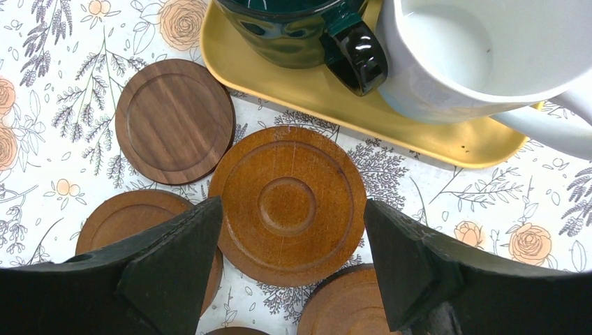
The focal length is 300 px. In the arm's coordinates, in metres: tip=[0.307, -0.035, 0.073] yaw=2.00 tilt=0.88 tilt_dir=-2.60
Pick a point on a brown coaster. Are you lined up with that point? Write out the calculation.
Brown coaster: pixel (286, 181)
Spot straight below the gripper: (305, 197)
Gap right in the image ≈ -0.013 m
Gap up in the image ≈ 0.012 m
Image right, in the arm's axes = (cos(yaw), sin(yaw)) = (cos(2.00), sin(2.00)) = (-0.416, 0.909)
Image up, in the arm's axes = (-sin(yaw), cos(yaw)) = (-0.909, -0.416)
Move = gap right × image right + gap up × image up = -0.013 × (-0.416, 0.909) + 0.012 × (-0.909, -0.416) = (-0.006, -0.017) m
Target = tip + move = (0.307, -0.035) + (-0.006, -0.017) = (0.301, -0.052) m
Distance to move = √((-0.006)² + (-0.017)²) = 0.018 m
Lined up (within 0.02 m)? 0.018 < 0.02, so yes
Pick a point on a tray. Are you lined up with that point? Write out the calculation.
Tray: pixel (473, 144)
Spot straight below the gripper: (305, 197)
Gap right in the image ≈ 0.111 m
Gap up in the image ≈ 0.036 m
Image right, in the arm's axes = (cos(yaw), sin(yaw)) = (cos(2.00), sin(2.00)) = (-0.416, 0.909)
Image up, in the arm's axes = (-sin(yaw), cos(yaw)) = (-0.909, -0.416)
Move = gap right × image right + gap up × image up = 0.111 × (-0.416, 0.909) + 0.036 × (-0.909, -0.416) = (-0.079, 0.086) m
Target = tip + move = (0.307, -0.035) + (-0.079, 0.086) = (0.228, 0.051) m
Distance to move = √((-0.079)² + 0.086²) = 0.117 m
Lined up (within 0.02 m)? 0.117 ≥ 0.02, so no
